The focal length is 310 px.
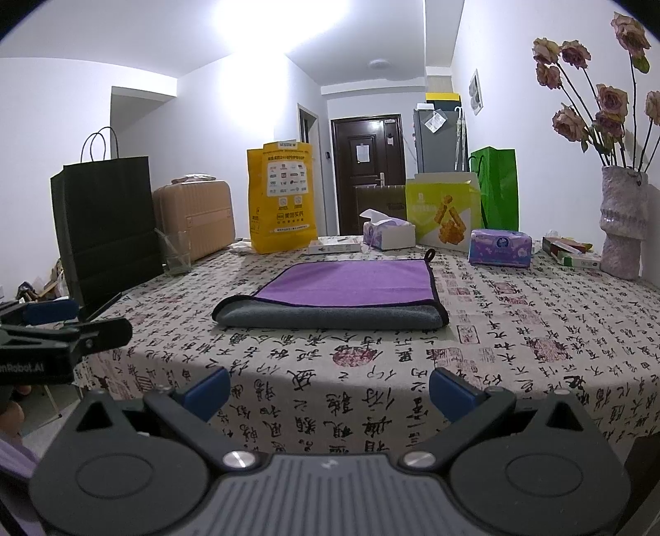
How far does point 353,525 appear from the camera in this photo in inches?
1.53

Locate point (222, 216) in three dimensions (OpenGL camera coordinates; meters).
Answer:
(-0.348, 0.261, -0.917)

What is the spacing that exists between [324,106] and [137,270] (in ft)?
15.688

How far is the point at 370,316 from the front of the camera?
0.347 m

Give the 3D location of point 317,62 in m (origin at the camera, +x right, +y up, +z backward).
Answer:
(-0.189, 3.075, -3.149)

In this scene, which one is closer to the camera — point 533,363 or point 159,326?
point 533,363

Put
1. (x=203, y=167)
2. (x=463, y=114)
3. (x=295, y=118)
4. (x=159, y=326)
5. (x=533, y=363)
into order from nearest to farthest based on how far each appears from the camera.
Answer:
(x=533, y=363) < (x=159, y=326) < (x=463, y=114) < (x=203, y=167) < (x=295, y=118)

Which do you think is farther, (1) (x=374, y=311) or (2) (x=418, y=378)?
(1) (x=374, y=311)

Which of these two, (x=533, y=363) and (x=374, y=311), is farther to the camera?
(x=374, y=311)

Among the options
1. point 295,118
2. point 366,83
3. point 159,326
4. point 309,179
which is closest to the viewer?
point 159,326

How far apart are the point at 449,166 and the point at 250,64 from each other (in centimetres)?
245.1

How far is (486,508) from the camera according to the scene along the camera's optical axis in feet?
0.126

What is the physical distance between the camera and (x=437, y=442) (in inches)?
2.44

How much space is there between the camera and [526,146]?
1158 mm

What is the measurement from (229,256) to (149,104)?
369.3 cm

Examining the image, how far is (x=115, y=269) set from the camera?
57.9 cm

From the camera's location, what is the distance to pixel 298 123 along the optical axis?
11.029 ft

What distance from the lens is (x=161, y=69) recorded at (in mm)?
2396

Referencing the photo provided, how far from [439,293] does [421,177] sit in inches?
17.15

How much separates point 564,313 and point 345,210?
4.837m

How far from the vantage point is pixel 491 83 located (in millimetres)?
1464

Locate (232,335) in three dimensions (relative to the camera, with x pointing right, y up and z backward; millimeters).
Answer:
(-119, -46, -357)

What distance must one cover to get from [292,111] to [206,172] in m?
1.268
